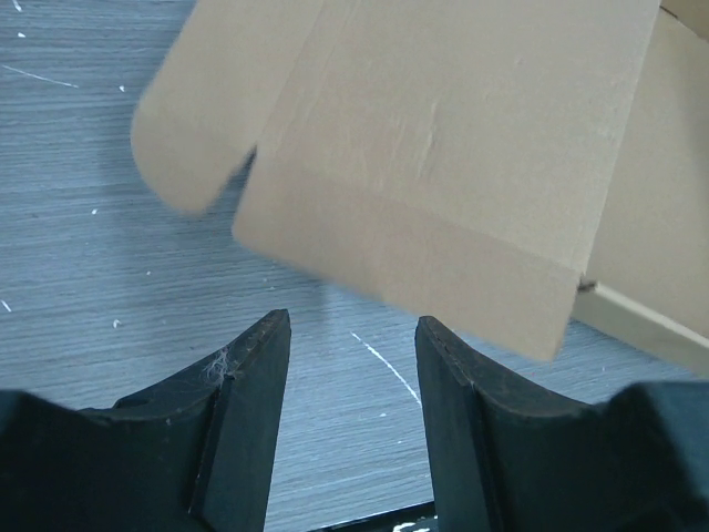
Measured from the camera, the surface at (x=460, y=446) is 86 millimeters away.
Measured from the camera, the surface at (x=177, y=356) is 259 millimeters away.
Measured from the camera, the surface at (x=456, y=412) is 89 millimeters away.
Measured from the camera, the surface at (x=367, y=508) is 290 millimeters away.
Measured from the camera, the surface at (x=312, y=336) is 278 millimeters away.
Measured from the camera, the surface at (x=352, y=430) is 286 millimeters away.
